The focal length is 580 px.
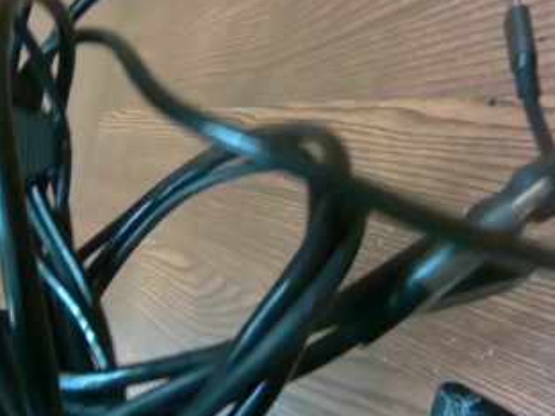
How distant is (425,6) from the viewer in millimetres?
406

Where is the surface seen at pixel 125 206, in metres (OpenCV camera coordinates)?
(-0.205, -0.002, 0.763)

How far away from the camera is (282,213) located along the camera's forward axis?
18.90 inches

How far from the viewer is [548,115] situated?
322 millimetres

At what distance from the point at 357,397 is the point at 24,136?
0.284m

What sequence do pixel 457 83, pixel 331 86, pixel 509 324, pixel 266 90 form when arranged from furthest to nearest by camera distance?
1. pixel 266 90
2. pixel 331 86
3. pixel 457 83
4. pixel 509 324

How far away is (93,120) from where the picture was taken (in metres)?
0.981

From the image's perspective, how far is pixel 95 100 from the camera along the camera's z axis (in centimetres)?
97.7

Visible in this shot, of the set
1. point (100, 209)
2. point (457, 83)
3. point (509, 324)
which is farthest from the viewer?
point (100, 209)

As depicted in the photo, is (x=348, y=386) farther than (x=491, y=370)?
Yes

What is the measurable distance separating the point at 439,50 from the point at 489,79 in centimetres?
4.6

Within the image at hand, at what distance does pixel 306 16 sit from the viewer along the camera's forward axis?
20.29 inches

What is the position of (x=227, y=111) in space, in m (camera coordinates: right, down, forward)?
(-0.052, -0.098, 0.591)

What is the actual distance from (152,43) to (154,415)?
0.776 metres

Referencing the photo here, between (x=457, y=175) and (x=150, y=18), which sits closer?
(x=457, y=175)

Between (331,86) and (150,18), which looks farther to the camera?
(150,18)

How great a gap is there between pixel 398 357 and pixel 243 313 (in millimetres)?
166

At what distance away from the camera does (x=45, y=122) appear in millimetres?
165

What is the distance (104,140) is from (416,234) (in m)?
0.665

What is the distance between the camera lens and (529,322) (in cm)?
30.5

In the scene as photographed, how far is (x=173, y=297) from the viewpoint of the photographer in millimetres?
597

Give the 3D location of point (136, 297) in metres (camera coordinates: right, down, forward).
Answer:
(-0.168, 0.106, 0.672)

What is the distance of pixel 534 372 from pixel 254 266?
0.789 ft
